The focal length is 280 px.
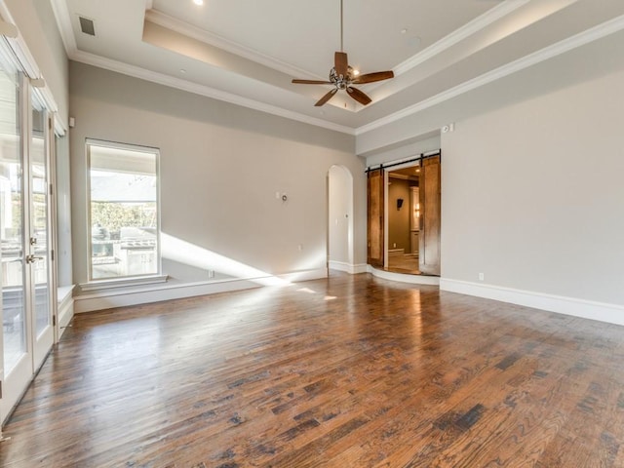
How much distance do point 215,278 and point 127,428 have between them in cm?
345

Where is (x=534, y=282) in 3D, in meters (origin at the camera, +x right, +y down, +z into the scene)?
(3.27, 0.71, 4.09)

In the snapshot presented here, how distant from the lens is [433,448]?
1.53 m

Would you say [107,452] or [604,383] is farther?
[604,383]

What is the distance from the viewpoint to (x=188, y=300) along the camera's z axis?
4609 millimetres

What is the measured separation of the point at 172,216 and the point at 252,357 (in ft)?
9.86

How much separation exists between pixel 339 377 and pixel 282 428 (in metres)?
0.70

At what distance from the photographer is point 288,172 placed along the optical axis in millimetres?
5965

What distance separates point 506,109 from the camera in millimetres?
4316

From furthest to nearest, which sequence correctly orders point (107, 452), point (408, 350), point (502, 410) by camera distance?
point (408, 350), point (502, 410), point (107, 452)

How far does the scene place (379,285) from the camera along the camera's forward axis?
5746mm

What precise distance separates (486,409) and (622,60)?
4.33m

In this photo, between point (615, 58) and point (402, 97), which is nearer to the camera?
point (615, 58)

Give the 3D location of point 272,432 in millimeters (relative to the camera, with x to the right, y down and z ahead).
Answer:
(-236, 1188, 1668)

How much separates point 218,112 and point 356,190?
3710 mm

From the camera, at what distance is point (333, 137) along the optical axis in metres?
6.70

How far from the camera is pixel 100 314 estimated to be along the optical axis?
12.8 ft

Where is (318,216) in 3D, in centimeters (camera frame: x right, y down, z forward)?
(15, -40, 646)

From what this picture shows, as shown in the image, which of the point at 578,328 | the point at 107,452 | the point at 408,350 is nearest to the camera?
the point at 107,452

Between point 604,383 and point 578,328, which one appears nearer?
point 604,383

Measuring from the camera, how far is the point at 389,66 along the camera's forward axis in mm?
4836

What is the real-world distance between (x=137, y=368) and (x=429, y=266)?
5.22 m

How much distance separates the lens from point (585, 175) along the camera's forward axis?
361 centimetres
